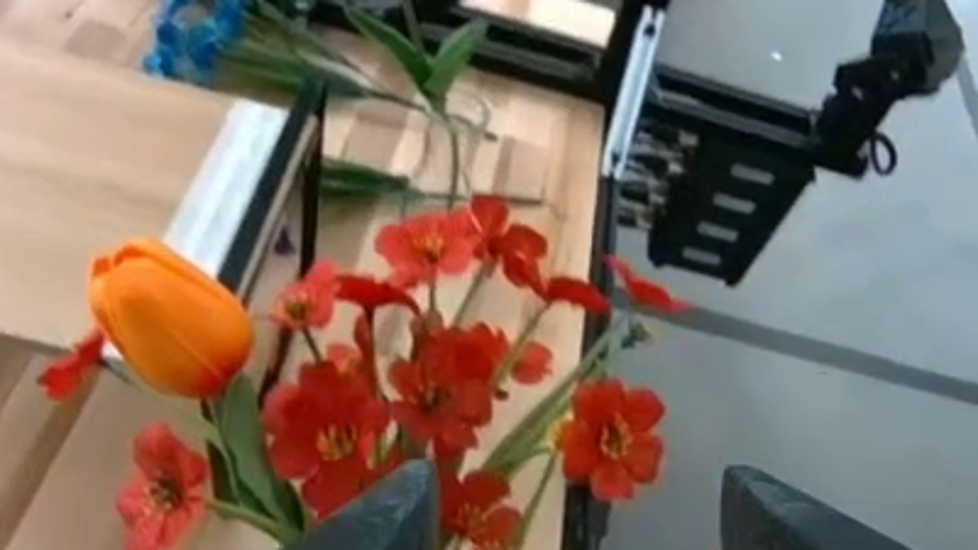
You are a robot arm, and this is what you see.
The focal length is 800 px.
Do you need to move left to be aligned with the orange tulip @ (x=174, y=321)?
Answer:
yes
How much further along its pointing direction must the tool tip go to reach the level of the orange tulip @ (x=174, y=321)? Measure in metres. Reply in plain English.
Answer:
Depth-wise, along the approach, the orange tulip @ (x=174, y=321) lies in front of the fingers by 0.092 m.
